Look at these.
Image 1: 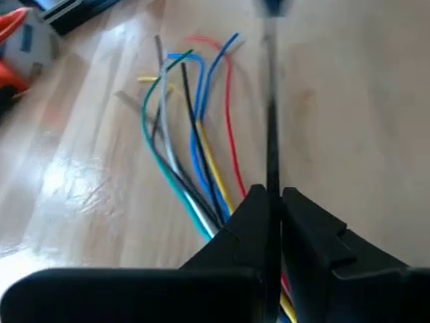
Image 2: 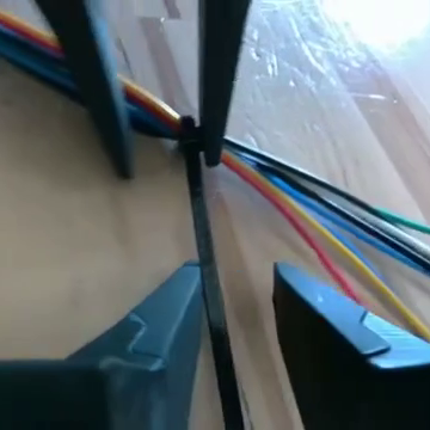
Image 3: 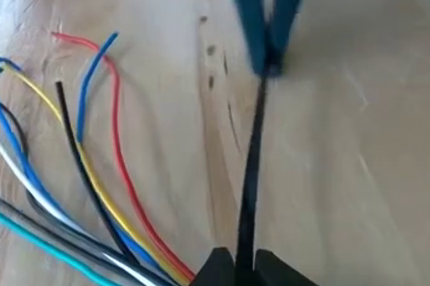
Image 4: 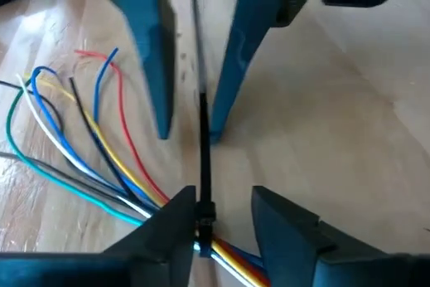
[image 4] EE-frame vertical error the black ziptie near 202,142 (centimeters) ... 1.3 up
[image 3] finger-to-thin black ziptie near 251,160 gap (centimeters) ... 4.6
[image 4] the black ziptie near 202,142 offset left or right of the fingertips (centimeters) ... 0.8 left
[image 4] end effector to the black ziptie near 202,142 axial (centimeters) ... 3.4
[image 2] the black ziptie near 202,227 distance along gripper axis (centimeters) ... 1.5
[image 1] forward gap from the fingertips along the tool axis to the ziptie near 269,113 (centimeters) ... 6.4
